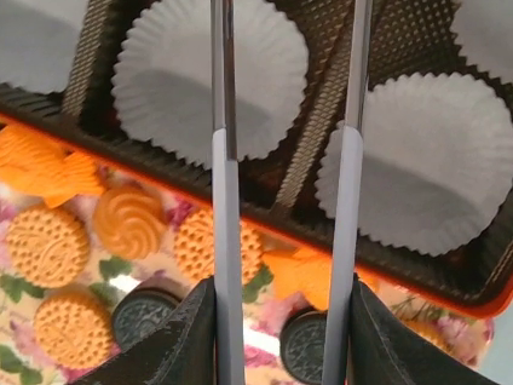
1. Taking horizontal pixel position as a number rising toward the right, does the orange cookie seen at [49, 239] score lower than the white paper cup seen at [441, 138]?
Yes.
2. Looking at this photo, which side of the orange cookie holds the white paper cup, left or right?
Right.
